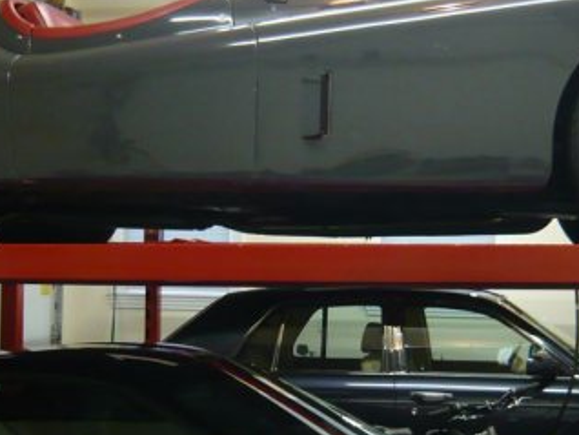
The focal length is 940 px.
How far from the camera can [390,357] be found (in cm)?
508

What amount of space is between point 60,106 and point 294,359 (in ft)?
8.29

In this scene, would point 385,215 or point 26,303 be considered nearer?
point 385,215

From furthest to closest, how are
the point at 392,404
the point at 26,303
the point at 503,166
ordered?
the point at 26,303 → the point at 392,404 → the point at 503,166

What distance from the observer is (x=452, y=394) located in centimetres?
495

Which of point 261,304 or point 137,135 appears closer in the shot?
point 137,135

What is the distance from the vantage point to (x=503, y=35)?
9.11ft

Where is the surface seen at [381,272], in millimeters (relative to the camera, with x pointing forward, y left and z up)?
(2586, -256, -153)

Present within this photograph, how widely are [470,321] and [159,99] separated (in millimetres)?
2730

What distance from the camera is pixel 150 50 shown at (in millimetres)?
3023

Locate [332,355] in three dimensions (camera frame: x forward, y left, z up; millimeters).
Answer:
(5157, -239, -770)

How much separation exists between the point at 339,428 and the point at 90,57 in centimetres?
147

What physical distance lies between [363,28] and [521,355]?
280 centimetres

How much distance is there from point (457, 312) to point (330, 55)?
8.48ft

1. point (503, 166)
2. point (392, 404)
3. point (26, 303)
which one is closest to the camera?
point (503, 166)

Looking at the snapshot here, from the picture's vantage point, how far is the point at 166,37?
307cm

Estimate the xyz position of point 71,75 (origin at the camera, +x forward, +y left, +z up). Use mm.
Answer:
(3051, 696, 452)

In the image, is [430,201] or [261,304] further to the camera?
[261,304]

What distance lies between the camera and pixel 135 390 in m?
3.00

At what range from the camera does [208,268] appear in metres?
2.74

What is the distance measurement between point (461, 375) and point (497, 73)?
8.57 feet

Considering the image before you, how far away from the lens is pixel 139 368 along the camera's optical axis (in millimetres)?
3091

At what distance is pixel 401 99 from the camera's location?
2822 mm
